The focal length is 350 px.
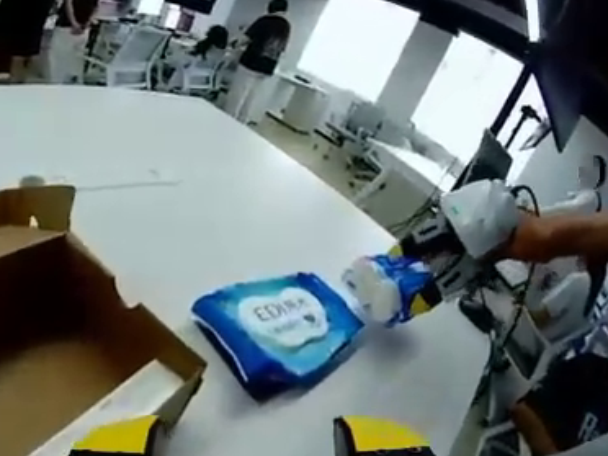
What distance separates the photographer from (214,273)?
0.41m

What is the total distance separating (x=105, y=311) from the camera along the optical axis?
0.719ft

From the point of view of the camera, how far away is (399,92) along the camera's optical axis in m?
4.59

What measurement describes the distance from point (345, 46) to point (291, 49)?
3.285 ft

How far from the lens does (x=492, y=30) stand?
361.9cm

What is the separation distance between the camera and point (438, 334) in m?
0.54

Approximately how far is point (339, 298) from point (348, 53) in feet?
17.65

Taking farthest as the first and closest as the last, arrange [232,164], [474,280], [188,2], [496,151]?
[188,2] > [496,151] > [232,164] > [474,280]

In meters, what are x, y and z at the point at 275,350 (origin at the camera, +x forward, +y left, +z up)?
(0.294, 0.024, -0.109)

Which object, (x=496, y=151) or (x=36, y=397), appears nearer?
(x=36, y=397)

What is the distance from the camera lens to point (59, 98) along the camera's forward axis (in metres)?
0.66

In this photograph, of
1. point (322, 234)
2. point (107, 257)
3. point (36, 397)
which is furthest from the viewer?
point (322, 234)

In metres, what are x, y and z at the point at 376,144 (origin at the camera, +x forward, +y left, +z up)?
(2.388, -0.525, 0.596)

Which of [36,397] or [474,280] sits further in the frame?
[474,280]

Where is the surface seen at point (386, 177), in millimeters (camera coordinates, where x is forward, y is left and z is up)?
(2552, -626, 387)

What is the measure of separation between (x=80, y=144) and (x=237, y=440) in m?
0.56

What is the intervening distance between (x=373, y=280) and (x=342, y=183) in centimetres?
330.4

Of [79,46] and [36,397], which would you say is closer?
[36,397]

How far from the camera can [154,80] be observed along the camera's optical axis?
2.59 metres

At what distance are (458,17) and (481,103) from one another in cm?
134.0

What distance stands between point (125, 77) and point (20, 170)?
2231 mm

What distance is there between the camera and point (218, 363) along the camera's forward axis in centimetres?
29.8

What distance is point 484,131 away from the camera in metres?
0.78
